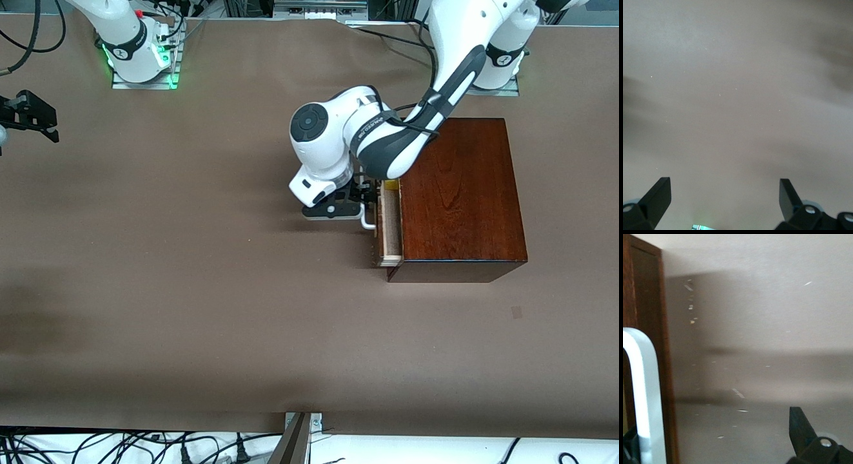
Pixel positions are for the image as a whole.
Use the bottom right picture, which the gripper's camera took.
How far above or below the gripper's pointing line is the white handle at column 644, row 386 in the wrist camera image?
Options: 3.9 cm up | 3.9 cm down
3.9 cm up
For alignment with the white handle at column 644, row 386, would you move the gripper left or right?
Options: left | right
left
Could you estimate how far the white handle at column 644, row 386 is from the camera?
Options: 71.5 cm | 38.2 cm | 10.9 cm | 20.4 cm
10.9 cm
